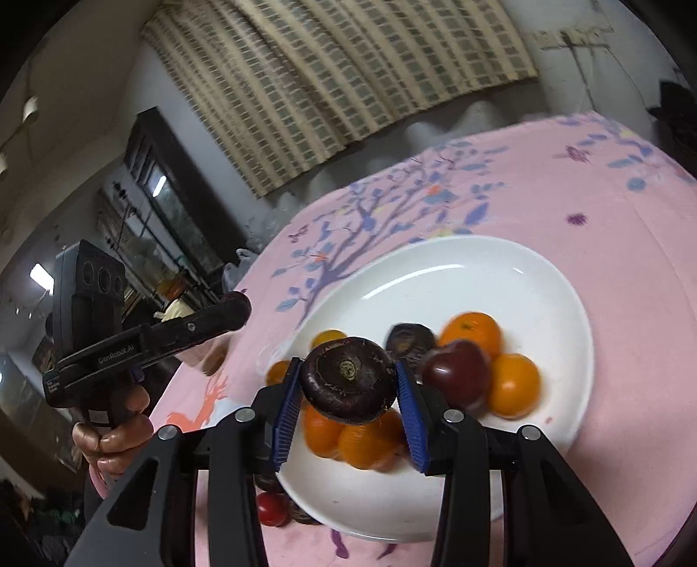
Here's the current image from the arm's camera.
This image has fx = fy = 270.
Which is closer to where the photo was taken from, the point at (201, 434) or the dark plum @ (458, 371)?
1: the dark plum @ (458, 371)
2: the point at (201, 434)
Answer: 2: the point at (201, 434)
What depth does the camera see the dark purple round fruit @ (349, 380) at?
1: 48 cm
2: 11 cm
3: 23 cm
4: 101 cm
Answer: 2: 11 cm
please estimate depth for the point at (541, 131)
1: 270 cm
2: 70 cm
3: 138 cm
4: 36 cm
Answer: 4: 36 cm
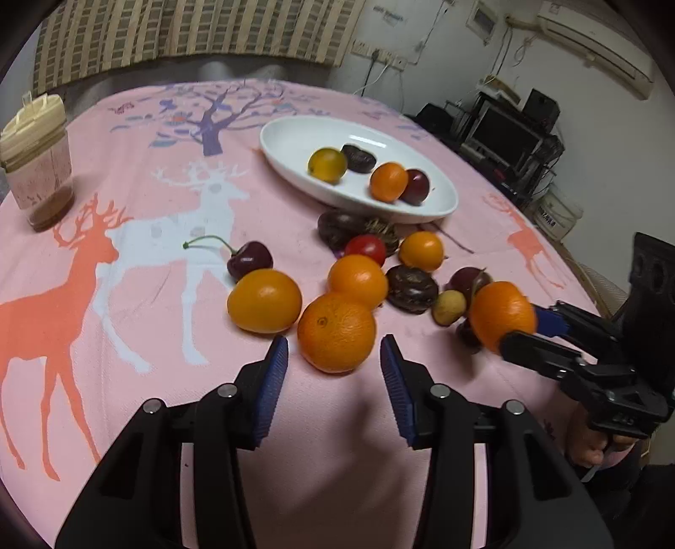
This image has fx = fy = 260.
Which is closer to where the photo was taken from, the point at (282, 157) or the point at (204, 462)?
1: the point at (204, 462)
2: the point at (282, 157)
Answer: 1: the point at (204, 462)
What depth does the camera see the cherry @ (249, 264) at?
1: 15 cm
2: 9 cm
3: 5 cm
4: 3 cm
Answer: 1: 15 cm
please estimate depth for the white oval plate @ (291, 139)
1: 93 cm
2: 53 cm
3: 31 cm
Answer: 3: 31 cm
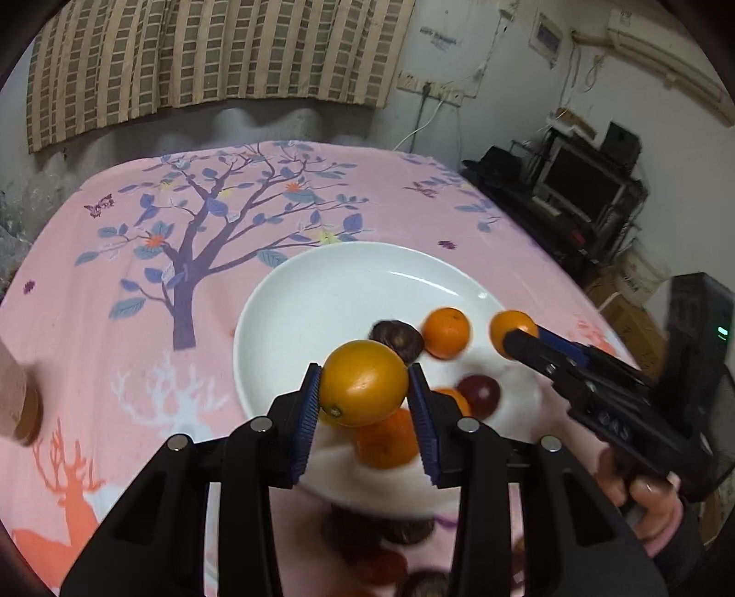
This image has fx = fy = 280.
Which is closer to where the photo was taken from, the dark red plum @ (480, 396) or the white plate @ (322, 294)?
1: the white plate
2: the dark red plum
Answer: 2: the dark red plum
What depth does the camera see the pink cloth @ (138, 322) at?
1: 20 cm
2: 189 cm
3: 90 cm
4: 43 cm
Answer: 1: 20 cm
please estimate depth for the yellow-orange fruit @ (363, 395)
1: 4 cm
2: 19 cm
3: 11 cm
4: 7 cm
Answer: 3: 11 cm
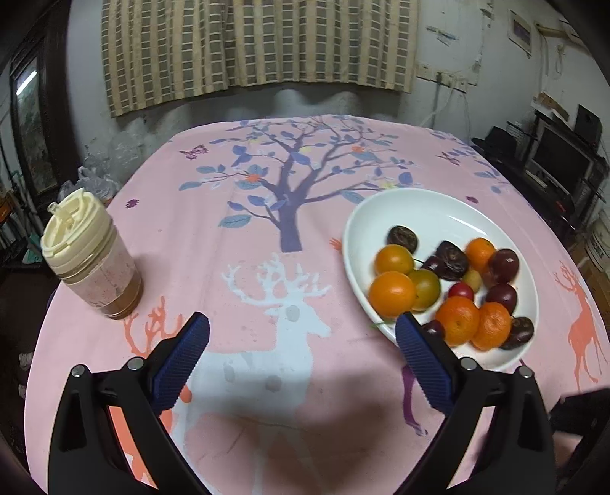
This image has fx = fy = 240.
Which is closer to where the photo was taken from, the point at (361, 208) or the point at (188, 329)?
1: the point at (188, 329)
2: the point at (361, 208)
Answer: 1: the point at (188, 329)
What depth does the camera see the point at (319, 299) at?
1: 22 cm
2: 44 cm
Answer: 1: 22 cm
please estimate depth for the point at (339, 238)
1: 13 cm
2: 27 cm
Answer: 2: 27 cm
